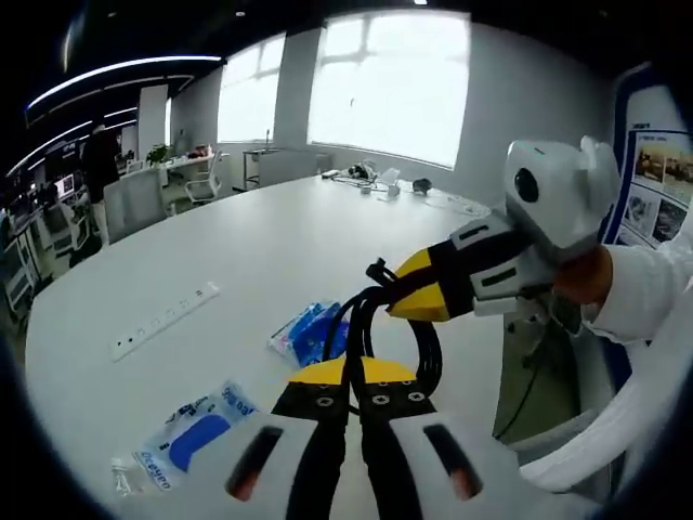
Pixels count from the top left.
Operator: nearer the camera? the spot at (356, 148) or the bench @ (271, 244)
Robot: The bench @ (271, 244)
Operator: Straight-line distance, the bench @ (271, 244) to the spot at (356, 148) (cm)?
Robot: 203.4 centimetres
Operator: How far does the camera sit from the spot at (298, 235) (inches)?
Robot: 27.2 inches
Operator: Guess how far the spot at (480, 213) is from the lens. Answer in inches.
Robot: 48.6 inches
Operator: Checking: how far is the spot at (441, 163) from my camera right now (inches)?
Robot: 77.3 inches
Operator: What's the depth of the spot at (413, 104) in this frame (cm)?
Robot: 182.9 centimetres
